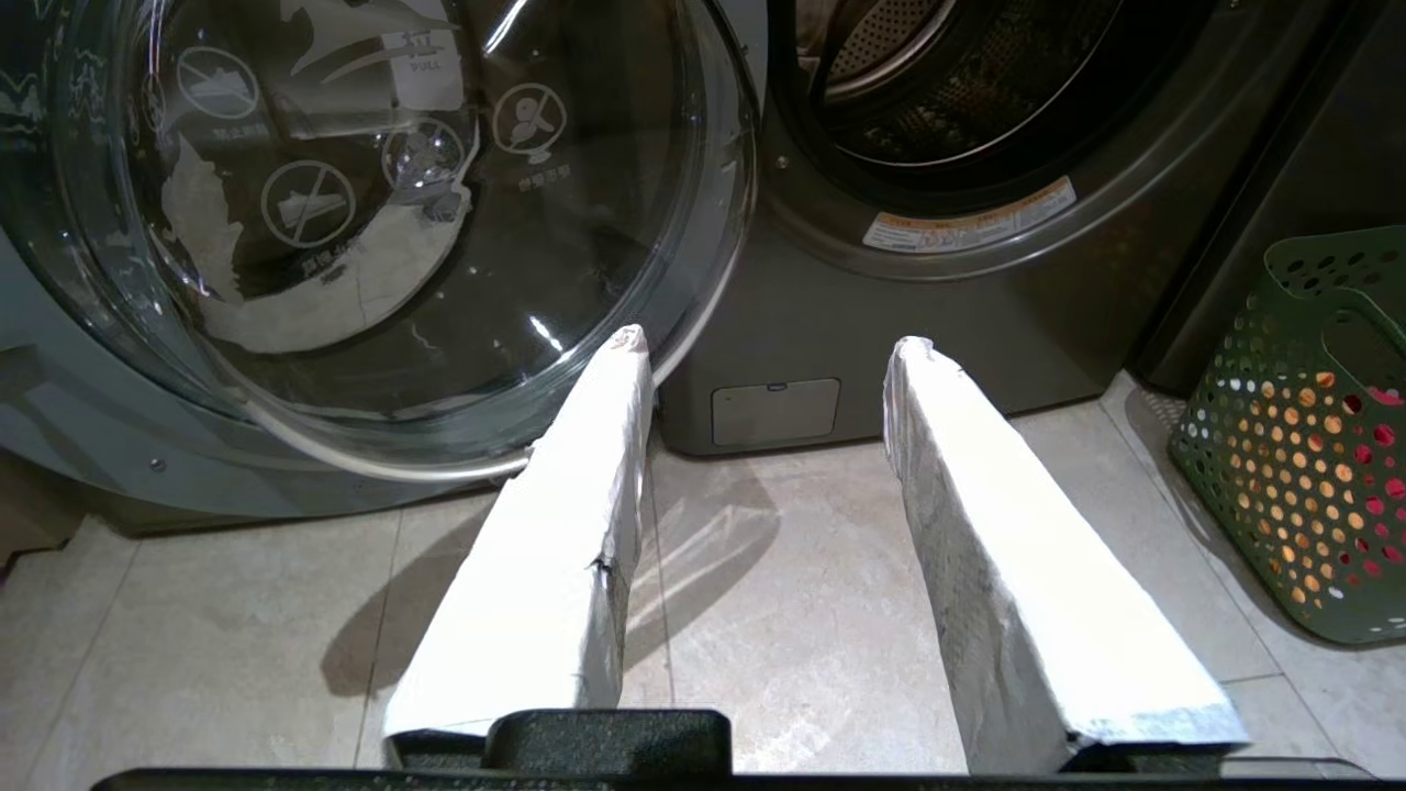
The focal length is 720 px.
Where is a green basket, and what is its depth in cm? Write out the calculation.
Position in the image: (1291, 437)
Edges: (1287, 240), (1287, 612)
Size in the image = 612 - 240 = 372 px
Physical size ≈ 42.4 cm
Depth = focal length * physical size / size in the image = 720 * 42.4 / 372 = 82.1 cm
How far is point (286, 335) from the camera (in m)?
0.702
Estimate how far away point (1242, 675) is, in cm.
78.3
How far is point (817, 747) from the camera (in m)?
0.749
